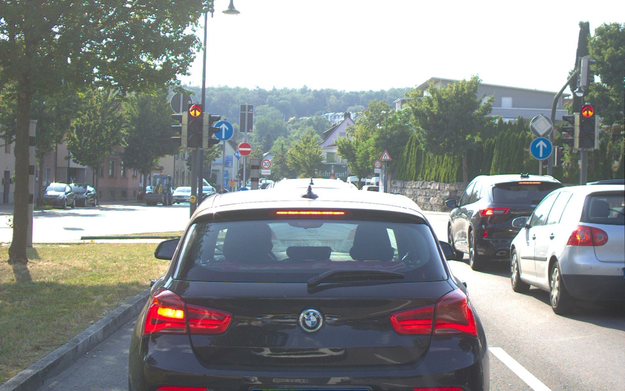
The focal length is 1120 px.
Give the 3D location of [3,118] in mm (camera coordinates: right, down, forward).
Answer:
(-18112, -4304, 65754)

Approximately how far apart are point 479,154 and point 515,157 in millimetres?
6655

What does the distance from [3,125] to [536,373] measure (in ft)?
186

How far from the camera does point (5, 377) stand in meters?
7.74

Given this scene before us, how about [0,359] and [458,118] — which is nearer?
[0,359]

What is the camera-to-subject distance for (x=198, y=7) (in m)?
16.5

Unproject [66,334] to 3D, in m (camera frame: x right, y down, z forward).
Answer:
(-2.13, 1.24, 9.72)

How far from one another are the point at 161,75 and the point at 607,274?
7.87 m

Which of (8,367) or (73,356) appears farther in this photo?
(73,356)

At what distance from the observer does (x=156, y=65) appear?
17337 millimetres

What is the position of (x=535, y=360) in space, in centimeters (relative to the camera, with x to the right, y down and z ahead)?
(190, 142, 942)

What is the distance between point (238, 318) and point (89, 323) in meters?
6.14

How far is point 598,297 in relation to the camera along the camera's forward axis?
12093 mm

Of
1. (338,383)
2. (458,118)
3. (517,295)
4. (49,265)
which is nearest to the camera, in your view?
(338,383)

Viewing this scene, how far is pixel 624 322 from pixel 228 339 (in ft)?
26.9

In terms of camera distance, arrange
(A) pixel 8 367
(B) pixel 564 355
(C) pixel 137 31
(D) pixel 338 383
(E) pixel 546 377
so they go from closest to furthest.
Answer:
(D) pixel 338 383, (A) pixel 8 367, (E) pixel 546 377, (B) pixel 564 355, (C) pixel 137 31

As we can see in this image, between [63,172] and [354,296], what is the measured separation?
7583 cm

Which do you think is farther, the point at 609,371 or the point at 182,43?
the point at 182,43

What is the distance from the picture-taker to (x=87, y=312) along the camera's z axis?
37.5 feet

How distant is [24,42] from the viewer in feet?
54.8

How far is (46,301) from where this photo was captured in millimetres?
12503

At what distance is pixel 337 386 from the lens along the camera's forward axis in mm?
4804

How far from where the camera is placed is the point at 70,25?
52.7 ft
